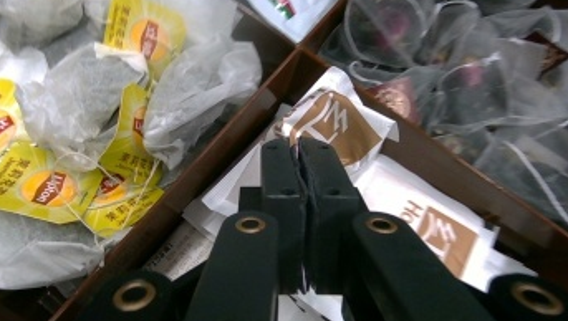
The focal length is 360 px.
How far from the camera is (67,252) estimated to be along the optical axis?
9.2 cm

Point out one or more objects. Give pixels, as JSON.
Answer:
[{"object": "brown logo", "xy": [338, 123]}]

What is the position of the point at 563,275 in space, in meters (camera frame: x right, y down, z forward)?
(0.098, 0.041, 0.135)

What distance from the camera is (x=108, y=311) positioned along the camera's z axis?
0.170 feet

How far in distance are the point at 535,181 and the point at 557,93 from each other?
0.04 metres

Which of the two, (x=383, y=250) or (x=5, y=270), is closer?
(x=383, y=250)

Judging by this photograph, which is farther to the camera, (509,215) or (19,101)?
(509,215)

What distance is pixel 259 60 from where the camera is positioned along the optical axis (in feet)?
0.43

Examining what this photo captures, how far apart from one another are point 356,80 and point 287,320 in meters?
0.10

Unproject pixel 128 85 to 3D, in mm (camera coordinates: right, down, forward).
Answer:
(-53, -25, 117)

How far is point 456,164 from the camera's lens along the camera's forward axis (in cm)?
13.4

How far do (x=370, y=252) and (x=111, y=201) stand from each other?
91mm

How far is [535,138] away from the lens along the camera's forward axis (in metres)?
0.15

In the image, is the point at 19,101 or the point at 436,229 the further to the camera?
the point at 436,229

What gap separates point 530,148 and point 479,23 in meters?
0.06

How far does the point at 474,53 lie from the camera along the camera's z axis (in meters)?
0.15

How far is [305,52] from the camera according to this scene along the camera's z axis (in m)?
0.13

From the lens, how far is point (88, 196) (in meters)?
0.12
